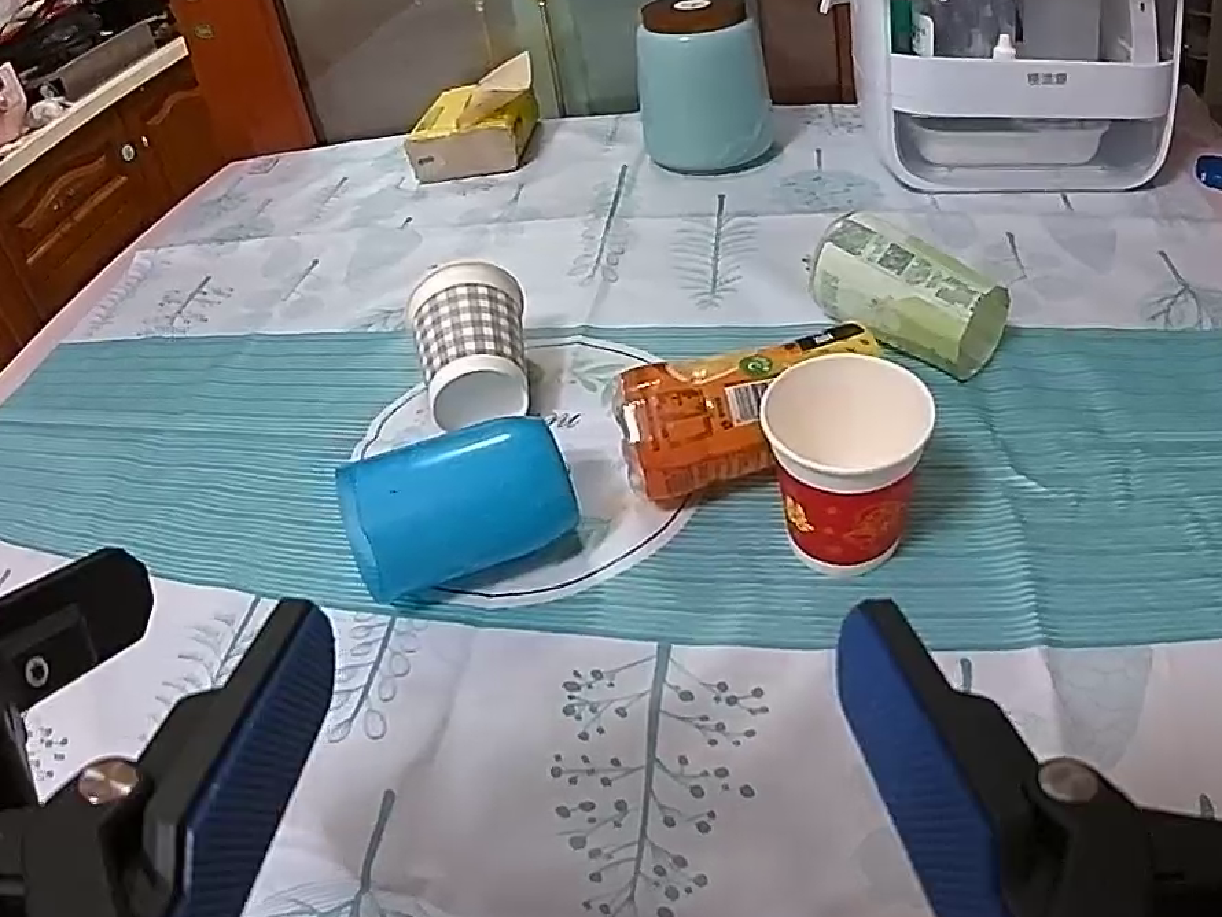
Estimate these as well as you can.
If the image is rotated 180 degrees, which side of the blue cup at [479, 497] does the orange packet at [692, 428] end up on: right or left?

left

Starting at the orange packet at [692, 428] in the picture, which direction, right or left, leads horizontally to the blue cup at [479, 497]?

left

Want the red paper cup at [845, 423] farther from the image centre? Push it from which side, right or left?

left

